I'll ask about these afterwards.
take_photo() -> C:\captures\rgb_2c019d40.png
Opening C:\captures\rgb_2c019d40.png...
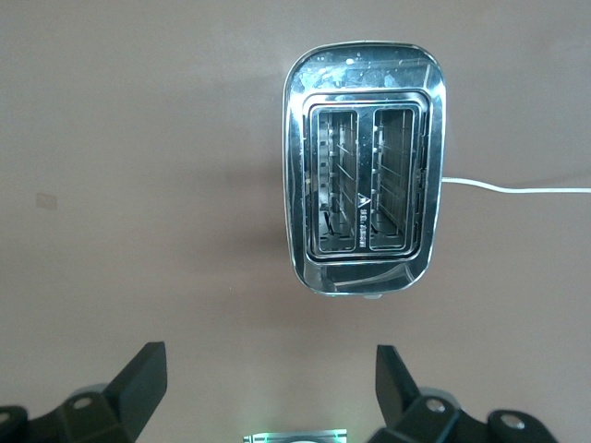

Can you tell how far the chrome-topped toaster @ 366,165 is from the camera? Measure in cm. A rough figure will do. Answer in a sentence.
I'd say 34 cm.
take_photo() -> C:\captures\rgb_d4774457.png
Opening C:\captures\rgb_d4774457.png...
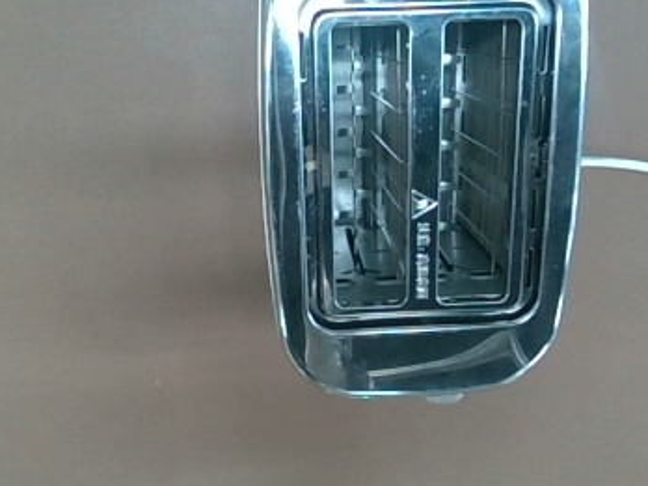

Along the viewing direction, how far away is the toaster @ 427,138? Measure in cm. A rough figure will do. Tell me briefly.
About 35 cm.
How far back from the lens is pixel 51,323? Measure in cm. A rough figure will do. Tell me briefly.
Depth: 55 cm.
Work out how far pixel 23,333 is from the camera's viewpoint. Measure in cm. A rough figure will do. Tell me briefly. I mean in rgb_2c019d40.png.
Close to 59 cm.
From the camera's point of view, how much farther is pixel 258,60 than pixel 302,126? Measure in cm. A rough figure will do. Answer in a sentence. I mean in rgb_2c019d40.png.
I'd say 15 cm.
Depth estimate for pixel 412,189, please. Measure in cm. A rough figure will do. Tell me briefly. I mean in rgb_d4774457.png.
Roughly 35 cm from the viewpoint.
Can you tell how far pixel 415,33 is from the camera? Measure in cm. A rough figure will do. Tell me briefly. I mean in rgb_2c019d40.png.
Around 47 cm.
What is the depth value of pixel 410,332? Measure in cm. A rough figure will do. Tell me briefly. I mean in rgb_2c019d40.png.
Around 61 cm.
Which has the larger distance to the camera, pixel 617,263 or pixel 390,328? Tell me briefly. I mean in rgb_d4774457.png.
pixel 617,263
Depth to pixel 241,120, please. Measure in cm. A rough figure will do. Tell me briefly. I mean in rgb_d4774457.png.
Depth: 52 cm.
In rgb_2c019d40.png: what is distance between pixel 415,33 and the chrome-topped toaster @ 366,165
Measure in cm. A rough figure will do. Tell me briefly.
Estimated: 25 cm.
